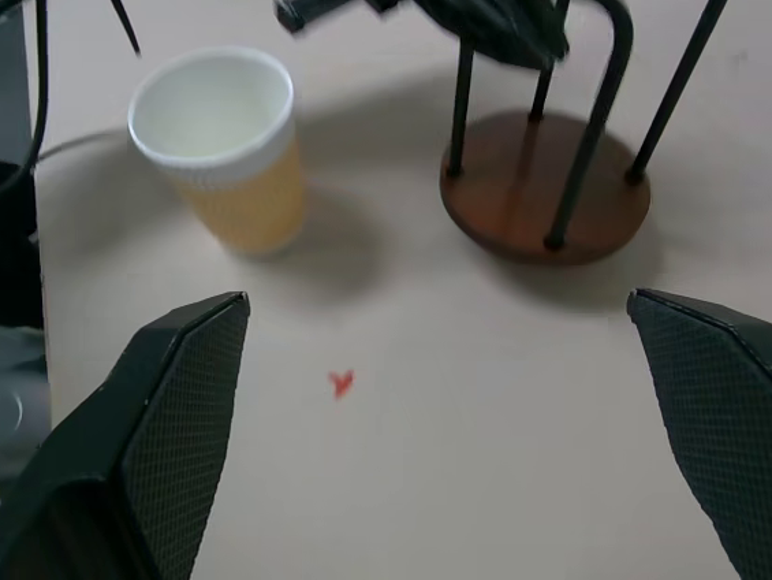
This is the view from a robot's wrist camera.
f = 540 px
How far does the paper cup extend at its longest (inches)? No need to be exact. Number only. 4
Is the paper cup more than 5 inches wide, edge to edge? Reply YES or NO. NO.
